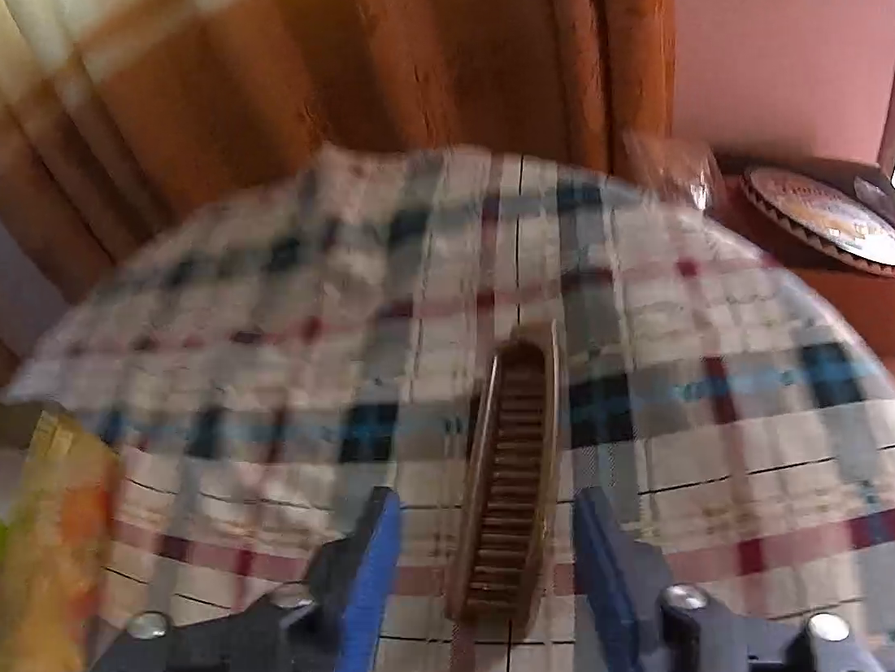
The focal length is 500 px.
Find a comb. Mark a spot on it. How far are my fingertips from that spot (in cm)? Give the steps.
Where the fingertips would meet: at (487, 509), depth: about 12.9 cm
Comb: at (507, 487), depth: about 13.6 cm
Forward = object depth - fingertip depth = 13.6 - 12.9 = 0.7 cm
Right of the fingertips: about 0.6 cm
Down from the fingertips: about -0.4 cm
Straight-line distance = sqrt(forward^2 + right^2 + down^2) = sqrt(0.7^2 + 0.6^2 + (-0.4)^2) = 1.0 cm
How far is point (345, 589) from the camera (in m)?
0.078
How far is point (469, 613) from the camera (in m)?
0.119
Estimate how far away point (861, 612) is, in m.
0.092
